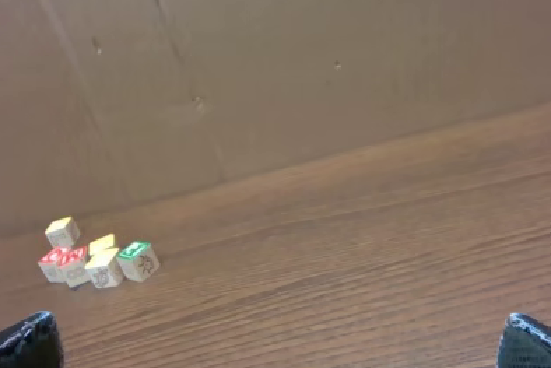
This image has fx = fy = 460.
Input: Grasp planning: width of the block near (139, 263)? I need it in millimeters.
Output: I'd put it at 38 mm.
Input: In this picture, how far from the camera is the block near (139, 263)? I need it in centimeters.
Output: It's roughly 48.2 cm from the lens.
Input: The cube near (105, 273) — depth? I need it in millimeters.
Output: I'd say 488 mm.
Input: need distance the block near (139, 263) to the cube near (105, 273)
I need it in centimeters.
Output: The distance is about 4.1 cm.
